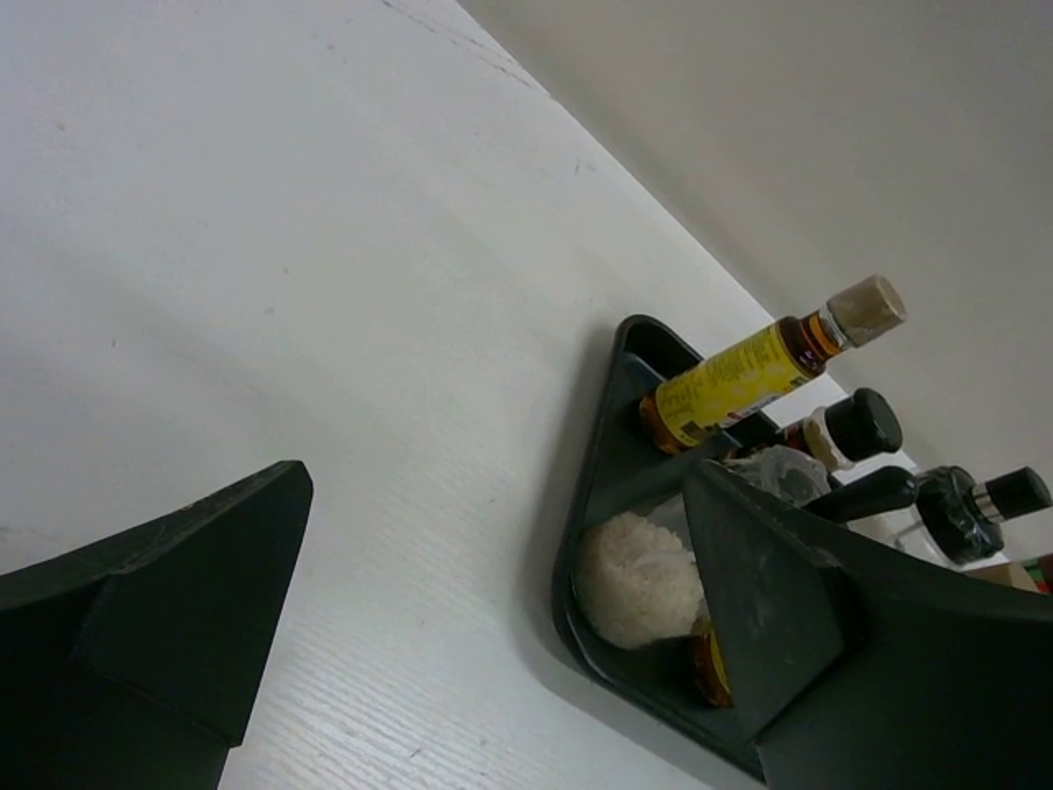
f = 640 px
Side to side, the width of the amber yellow-labelled bottle seen at column 765, row 366 is about 3 cm.
The black cap seen at column 864, row 428 is approximately 4 cm in width.
The black cap seen at column 864, row 428 appears at a camera distance of 35 cm.
